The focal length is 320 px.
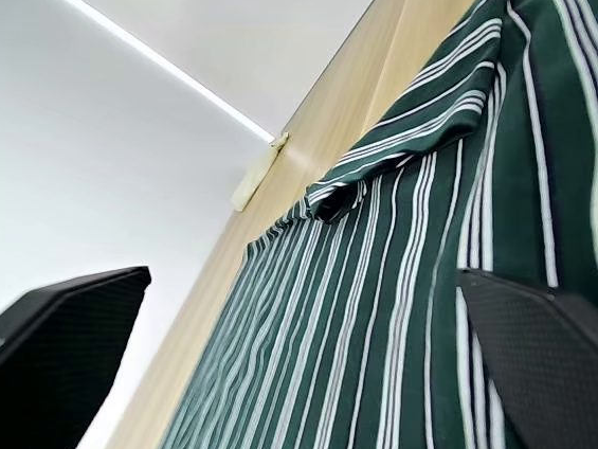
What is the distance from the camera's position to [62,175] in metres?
0.691

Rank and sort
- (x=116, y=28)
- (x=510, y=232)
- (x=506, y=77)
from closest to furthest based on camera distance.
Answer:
(x=510, y=232) < (x=506, y=77) < (x=116, y=28)

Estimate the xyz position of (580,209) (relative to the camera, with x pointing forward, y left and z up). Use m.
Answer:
(0.091, -0.080, 0.004)

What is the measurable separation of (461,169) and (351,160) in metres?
0.104

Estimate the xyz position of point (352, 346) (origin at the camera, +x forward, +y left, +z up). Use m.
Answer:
(0.154, -0.026, -0.060)

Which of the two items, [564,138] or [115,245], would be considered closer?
[564,138]

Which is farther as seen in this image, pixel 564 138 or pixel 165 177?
pixel 165 177

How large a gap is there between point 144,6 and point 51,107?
0.346m

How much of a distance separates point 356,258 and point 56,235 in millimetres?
690

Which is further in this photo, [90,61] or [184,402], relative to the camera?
[90,61]

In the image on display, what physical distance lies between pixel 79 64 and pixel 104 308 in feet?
3.163

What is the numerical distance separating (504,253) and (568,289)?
0.77 inches

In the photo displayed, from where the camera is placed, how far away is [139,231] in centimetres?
73.3

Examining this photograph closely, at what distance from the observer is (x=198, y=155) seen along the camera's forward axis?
2.858 ft

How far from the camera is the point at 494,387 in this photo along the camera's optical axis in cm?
7.4

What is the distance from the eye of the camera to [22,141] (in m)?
0.673

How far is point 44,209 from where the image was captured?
65.1 cm

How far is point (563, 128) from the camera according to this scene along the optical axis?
109 mm

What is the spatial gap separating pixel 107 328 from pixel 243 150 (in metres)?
0.920

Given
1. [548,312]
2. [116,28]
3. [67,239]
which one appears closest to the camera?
[548,312]

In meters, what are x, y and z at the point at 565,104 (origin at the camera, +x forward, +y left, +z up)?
(0.113, -0.093, 0.042)

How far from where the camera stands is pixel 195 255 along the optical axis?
78.0 cm

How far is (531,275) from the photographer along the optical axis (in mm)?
91
